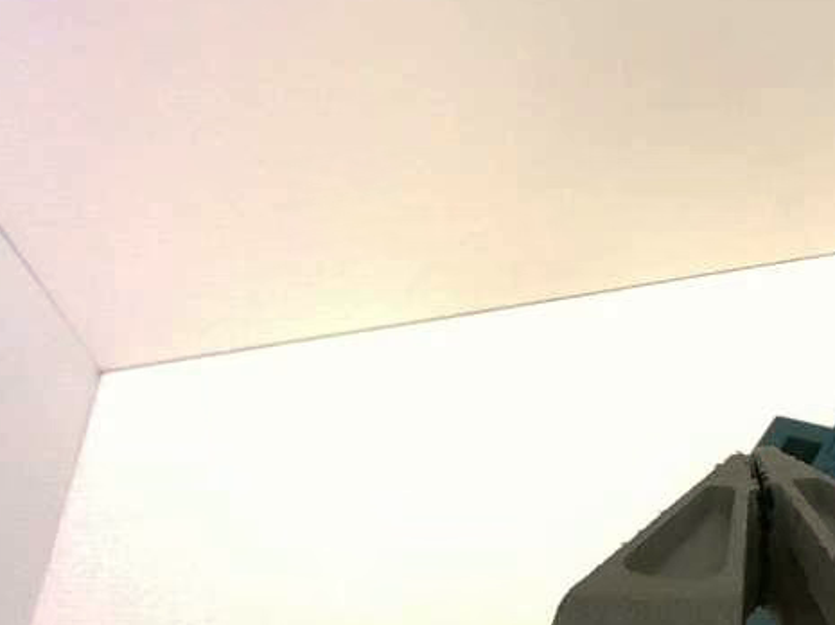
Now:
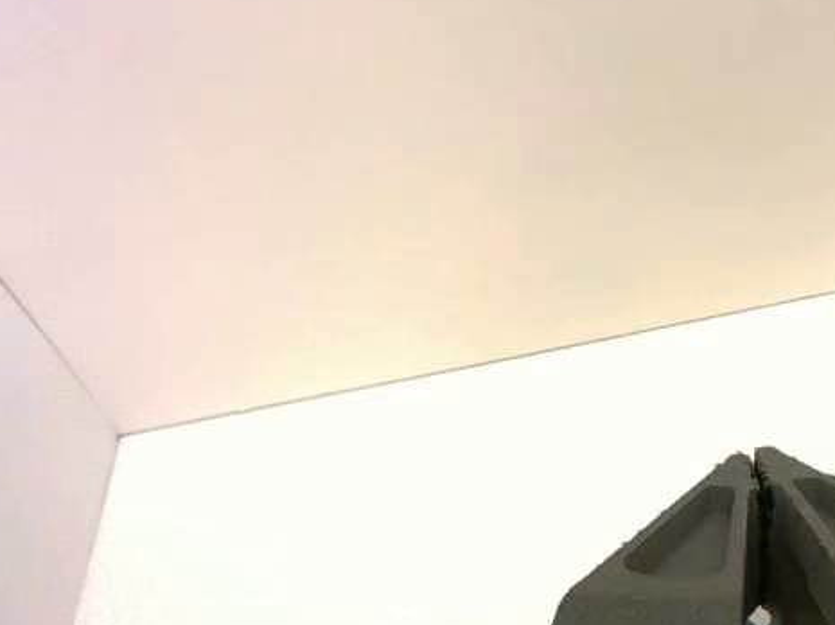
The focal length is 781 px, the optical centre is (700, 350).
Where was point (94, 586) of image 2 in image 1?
[76, 518]
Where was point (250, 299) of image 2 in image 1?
[241, 236]
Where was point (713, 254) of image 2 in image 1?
[707, 212]
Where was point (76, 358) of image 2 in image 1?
[62, 290]
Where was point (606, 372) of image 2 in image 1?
[596, 327]
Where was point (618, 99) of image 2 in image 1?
[617, 47]
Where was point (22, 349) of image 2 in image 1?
[7, 276]
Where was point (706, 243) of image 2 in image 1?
[700, 200]
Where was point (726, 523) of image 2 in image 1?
on the gripper
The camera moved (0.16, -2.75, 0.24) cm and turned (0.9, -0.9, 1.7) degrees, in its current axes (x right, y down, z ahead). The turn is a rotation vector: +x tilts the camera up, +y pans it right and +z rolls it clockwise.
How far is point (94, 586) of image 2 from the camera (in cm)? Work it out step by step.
Same point in image 1: (76, 518)
Lens distortion: too large to triangulate
Estimated depth ≈ 55.6 cm
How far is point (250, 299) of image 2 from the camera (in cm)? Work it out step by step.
Same point in image 1: (241, 236)
Lens distortion: small
With the camera's turn undone = (241, 236) rotated by (-0.9, 0.9, -1.7) degrees = (255, 263)
Disparity in y = 263 − 299 = -36 px
Pixels from centre = 263 − 350 = -87 px
Depth = (focal length × move down − pixels from centre × move ahead) ÷ disparity = (781 × (-2.75) − (-87) × 0.24) ÷ (-36) = (-2147.75 − (-20.88)) ÷ (-36) = -2126.87 ÷ (-36) = 59.1 cm
